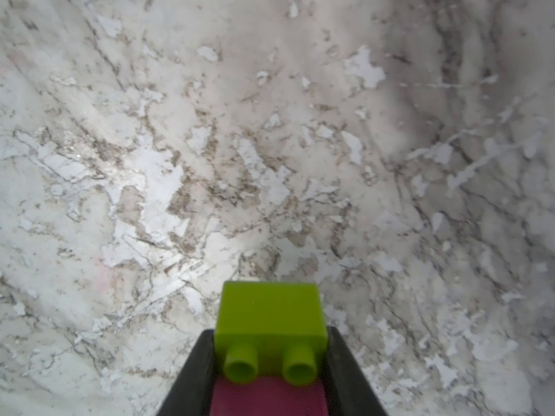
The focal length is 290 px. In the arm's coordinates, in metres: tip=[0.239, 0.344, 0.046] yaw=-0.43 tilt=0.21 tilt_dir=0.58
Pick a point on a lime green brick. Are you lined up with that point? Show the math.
Lime green brick: pixel (269, 334)
Going straight down, the gripper lands at: (263, 348)
Gap right in the image ≈ 0.001 m
Gap up in the image ≈ 0.016 m
Image right, in the arm's axes = (cos(yaw), sin(yaw)) = (cos(-0.43), sin(-0.43)) = (0.909, -0.417)
Image up, in the arm's axes = (-sin(yaw), cos(yaw)) = (0.417, 0.909)
Move = gap right × image right + gap up × image up = 0.001 × (0.909, -0.417) + 0.016 × (0.417, 0.909) = (0.008, 0.014) m
Goal = tip + move = (0.239, 0.344) + (0.008, 0.014) = (0.247, 0.358) m
Distance to move = √(0.008² + 0.014²) = 0.016 m
Lined up (within 0.02 m)? 0.016 < 0.02, so yes
